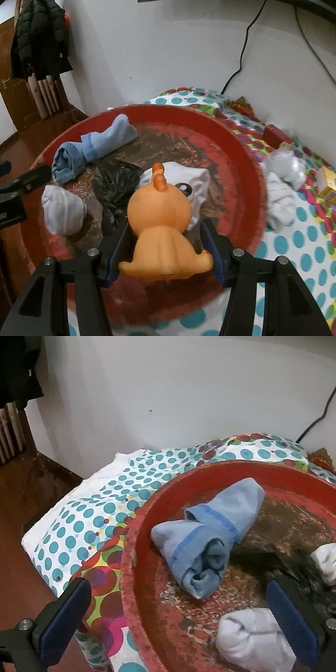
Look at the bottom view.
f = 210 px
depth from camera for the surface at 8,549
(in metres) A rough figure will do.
1.00

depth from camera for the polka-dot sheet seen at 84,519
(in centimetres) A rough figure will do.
39

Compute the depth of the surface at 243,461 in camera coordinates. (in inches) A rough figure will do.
11

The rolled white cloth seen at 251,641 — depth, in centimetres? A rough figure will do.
10

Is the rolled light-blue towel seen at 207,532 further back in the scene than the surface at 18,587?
No

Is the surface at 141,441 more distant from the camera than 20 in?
Yes

